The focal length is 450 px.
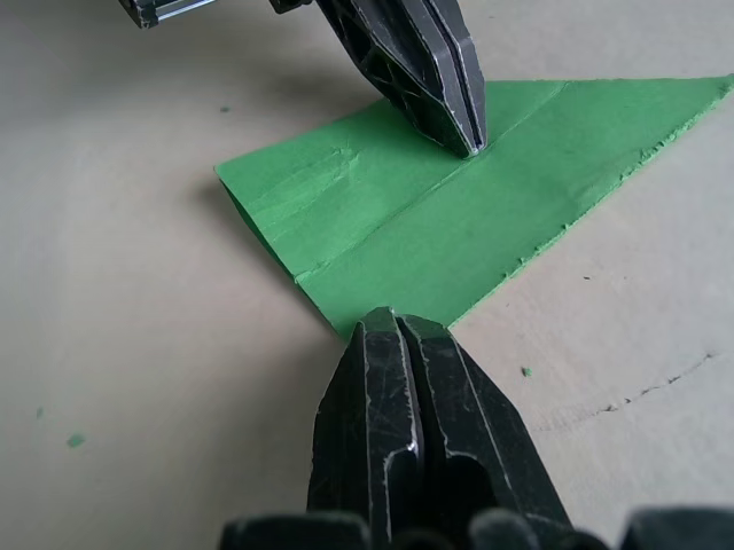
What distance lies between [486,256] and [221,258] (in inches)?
2.87

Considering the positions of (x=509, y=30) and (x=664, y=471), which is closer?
(x=664, y=471)

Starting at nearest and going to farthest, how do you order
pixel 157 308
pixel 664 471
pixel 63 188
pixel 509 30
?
pixel 664 471 → pixel 157 308 → pixel 63 188 → pixel 509 30

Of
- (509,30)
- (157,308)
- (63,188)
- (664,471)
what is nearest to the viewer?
(664,471)

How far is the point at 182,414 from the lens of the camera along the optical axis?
10.3cm

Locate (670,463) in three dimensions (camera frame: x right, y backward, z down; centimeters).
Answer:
(6.3, -9.2, 4.0)

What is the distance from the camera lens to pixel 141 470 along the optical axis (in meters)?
0.097

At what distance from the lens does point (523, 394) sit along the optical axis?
10.1cm

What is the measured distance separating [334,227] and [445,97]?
48mm

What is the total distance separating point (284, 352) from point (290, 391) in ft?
0.033

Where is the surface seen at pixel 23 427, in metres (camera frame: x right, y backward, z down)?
(-0.080, -0.103, 0.036)

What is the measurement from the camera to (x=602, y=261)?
0.115 meters

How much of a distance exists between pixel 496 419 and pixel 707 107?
131mm

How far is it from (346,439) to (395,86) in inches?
4.18

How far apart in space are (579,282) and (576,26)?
0.373 ft

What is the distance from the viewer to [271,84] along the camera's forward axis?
163 millimetres

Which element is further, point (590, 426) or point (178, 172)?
point (178, 172)

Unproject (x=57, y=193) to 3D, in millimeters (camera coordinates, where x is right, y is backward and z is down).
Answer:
(-97, -140, -25)

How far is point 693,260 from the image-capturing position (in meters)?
0.113

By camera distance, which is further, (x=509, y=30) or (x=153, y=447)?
(x=509, y=30)

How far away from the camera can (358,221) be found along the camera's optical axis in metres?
0.129

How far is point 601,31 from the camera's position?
16.6 cm

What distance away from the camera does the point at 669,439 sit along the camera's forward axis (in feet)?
0.308
